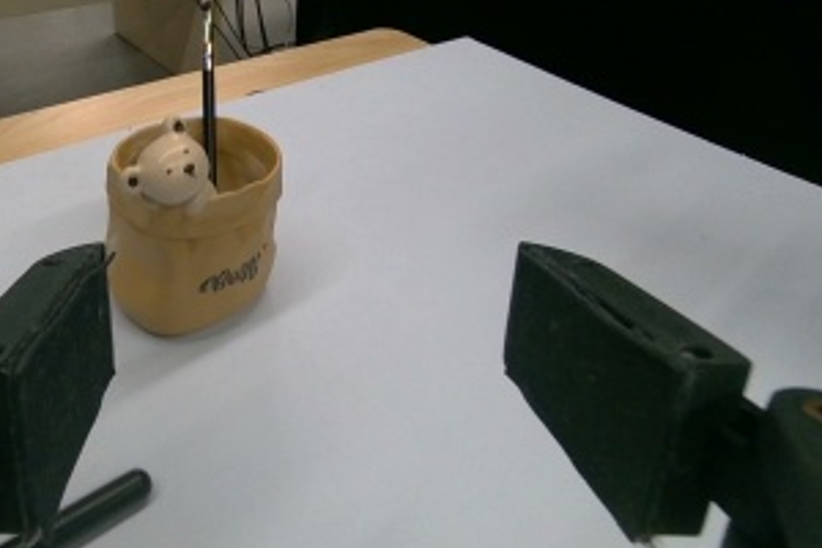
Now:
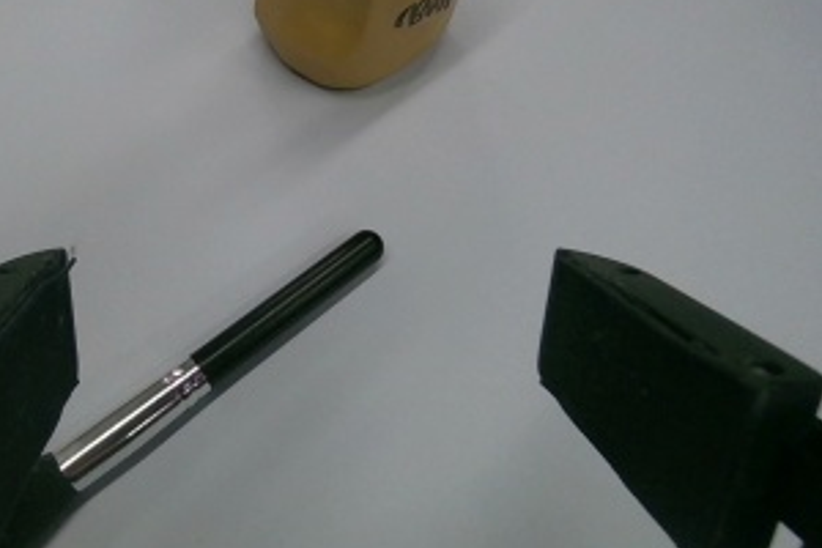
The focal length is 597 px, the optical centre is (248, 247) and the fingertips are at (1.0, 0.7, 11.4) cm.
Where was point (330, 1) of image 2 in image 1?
[144, 268]
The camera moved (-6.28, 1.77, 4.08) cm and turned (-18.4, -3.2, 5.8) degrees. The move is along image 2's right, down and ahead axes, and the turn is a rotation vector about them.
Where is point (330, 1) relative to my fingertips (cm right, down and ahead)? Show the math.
Same point in image 1: (144, 268)
Lens distortion: small
Corrected for the turn = (144, 268) rotated by (18.4, 3.2, -5.8) degrees = (168, 82)
Shift in x = 168 - 330 = -162 px
Pixels from centre = 168 - 248 = -80 px
Depth = (focal length * move right - pixels from centre * move ahead) / shift = (597 * (-6.28) - (-80) * 4.08) / (-162) = (-3749.16 - (-326.4)) / (-162) = -3422.76 / (-162) = 21.1 cm
Right of the camera = (x - centre x) * depth / focal length = (330 - 248) * 21.1 / 597 = 2.9 cm
Down from the camera = (y - centre y) * depth / focal length = (1 - 247) * 21.1 / 597 = -8.7 cm
From the fingertips = (right, down, depth) - fingertips = (2.9, -8.7, 21.1) - (1.0, 0.7, 11.4) = (1.9, -9.4, 9.7) cm
Between the fingers? no
